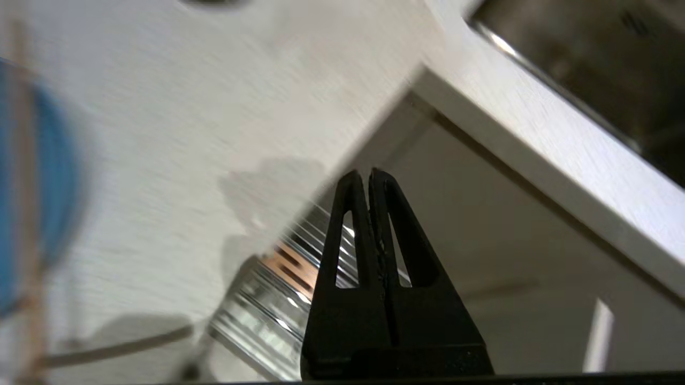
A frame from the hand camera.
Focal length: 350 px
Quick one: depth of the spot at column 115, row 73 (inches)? 9.9 inches
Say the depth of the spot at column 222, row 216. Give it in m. 0.230 metres
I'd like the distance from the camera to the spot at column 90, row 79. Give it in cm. 24.6 centimetres
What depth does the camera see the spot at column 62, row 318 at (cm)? 19.9 centimetres
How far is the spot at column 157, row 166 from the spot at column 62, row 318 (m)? 0.104 metres
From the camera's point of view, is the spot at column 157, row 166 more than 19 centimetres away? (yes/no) yes
